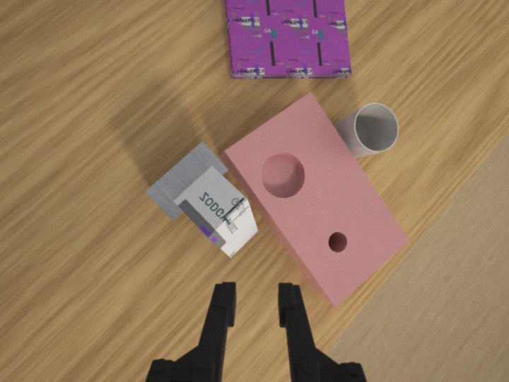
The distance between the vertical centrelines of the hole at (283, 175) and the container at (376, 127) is 5 inches.
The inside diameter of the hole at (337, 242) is 1 inch.
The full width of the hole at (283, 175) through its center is 2 inches.
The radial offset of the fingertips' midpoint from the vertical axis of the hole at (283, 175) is 4 inches.
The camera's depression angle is 77°.
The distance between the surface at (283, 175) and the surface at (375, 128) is 6 inches.
